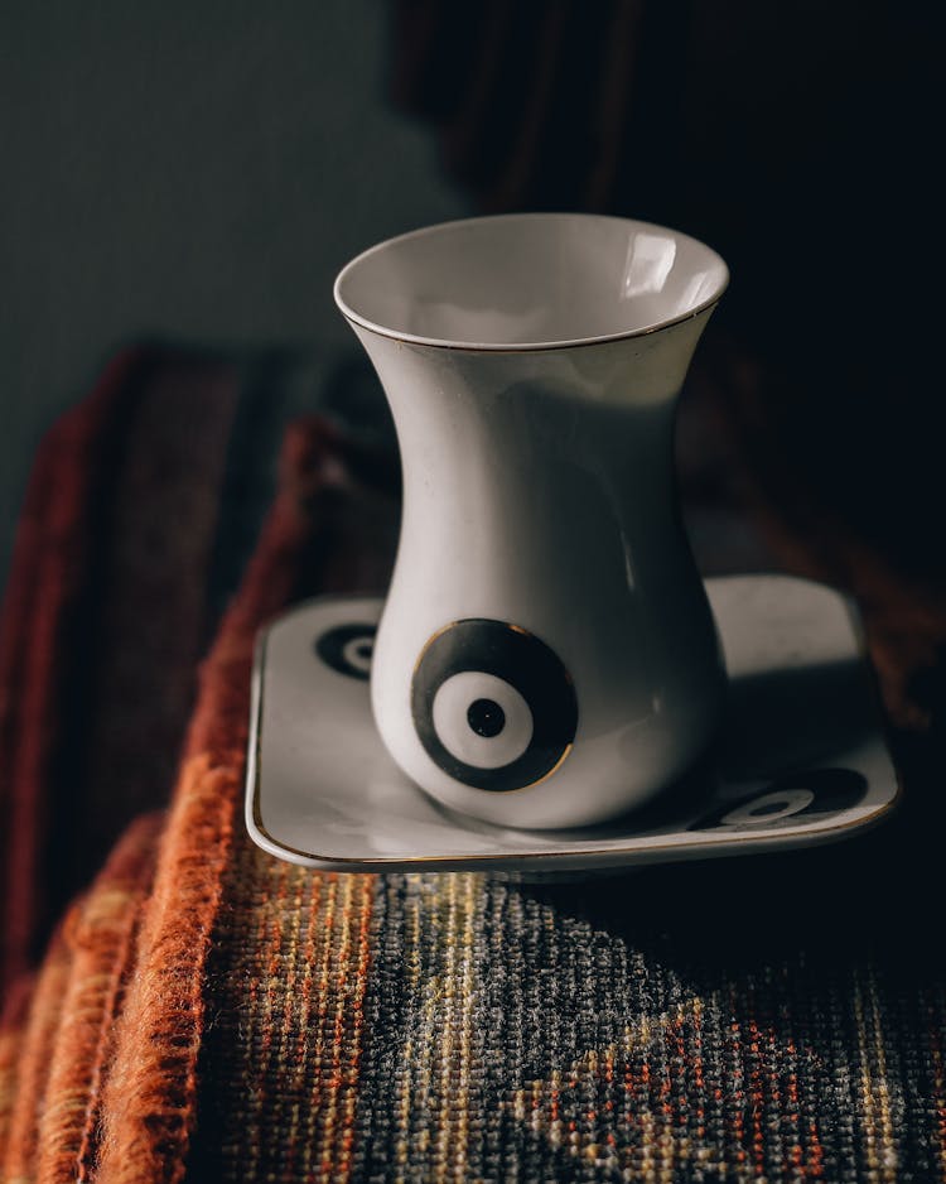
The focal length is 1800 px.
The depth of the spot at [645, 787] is 310 mm.
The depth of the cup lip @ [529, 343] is 287 mm.
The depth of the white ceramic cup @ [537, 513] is 297 mm.
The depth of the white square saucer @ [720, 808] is 312 mm.
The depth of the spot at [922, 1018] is 302 mm.
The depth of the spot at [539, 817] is 309 mm.
